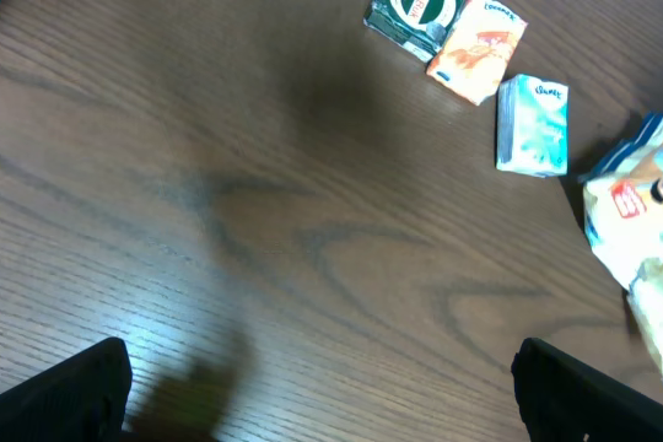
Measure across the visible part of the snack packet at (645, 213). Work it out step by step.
Real span ≈ 19.4 cm
Opposite edges: (645, 120), (645, 341)
Apparent span = 341 - 120 = 221 px
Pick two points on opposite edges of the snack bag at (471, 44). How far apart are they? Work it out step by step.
Real span ≈ 5.2 cm
Opposite edges: (450, 32), (506, 65)
Apparent span = √((506 - 450)² + (65 - 32)²) = 65 px
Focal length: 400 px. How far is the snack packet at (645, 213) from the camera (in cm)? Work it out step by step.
Depth = focal length · real span / apparent span = 400 · 19.4 / 221 = 35.1 cm
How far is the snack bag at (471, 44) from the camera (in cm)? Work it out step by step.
Depth = focal length · real span / apparent span = 400 · 5.2 / 65 = 32.0 cm
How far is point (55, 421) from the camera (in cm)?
7.3
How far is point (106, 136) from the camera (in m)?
0.26
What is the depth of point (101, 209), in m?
0.25
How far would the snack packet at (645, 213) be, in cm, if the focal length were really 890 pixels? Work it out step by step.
Depth = focal length · real span / apparent span = 890 · 19.4 / 221 = 78.1 cm
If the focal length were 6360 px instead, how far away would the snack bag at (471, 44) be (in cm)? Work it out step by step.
Depth = focal length · real span / apparent span = 6360 · 5.2 / 65 = 508.8 cm
